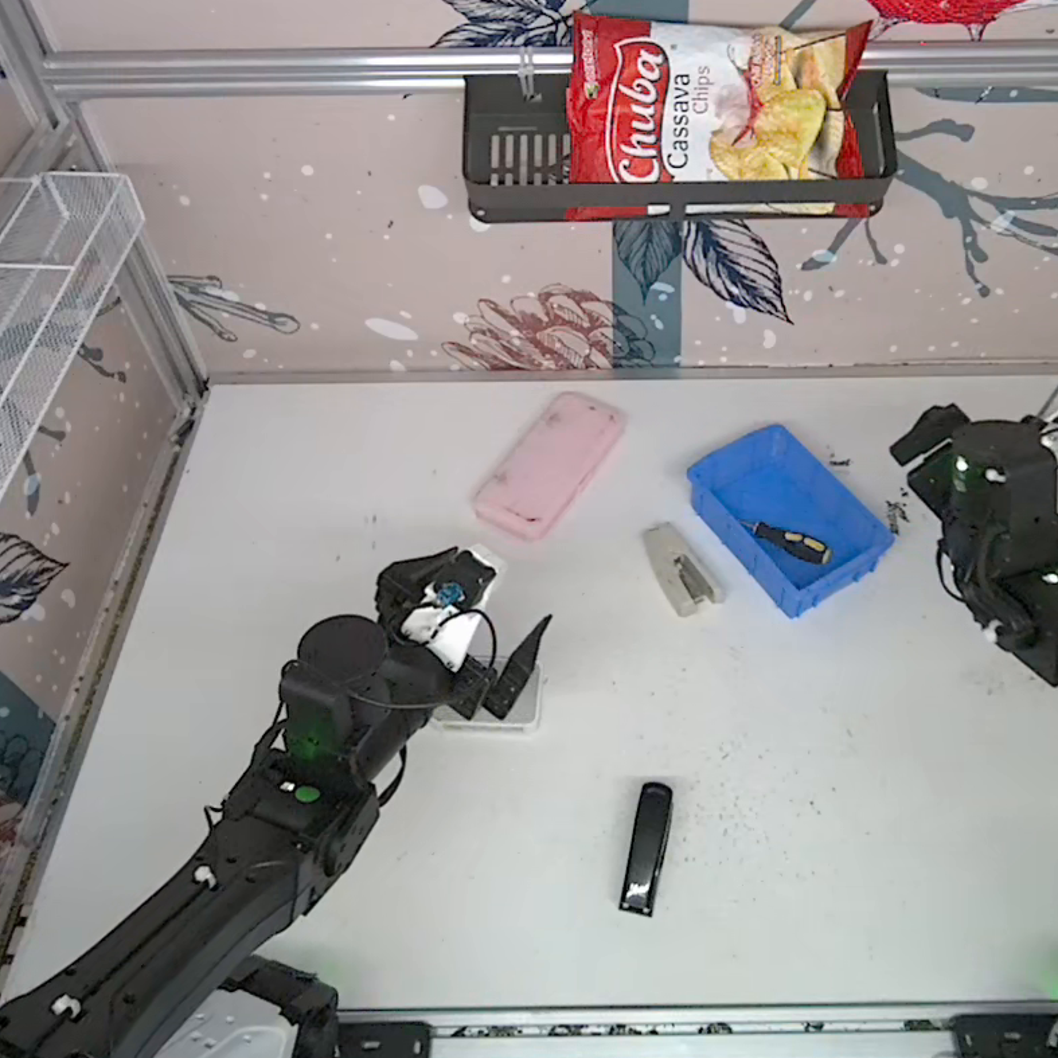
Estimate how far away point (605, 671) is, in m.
0.961
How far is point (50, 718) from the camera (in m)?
0.981
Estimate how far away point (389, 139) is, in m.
1.025
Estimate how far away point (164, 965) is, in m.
0.490
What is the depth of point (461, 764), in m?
0.914
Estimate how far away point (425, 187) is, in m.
1.084
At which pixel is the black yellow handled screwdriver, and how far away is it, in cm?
(809, 547), 103.6 cm
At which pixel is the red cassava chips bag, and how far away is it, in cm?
(655, 100), 89.1 cm
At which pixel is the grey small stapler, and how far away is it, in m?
(686, 585), 1.002 m
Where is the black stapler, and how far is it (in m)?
(640, 886), 0.810 m
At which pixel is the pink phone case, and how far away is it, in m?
(545, 461), 1.131 m
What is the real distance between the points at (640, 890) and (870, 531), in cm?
43.0
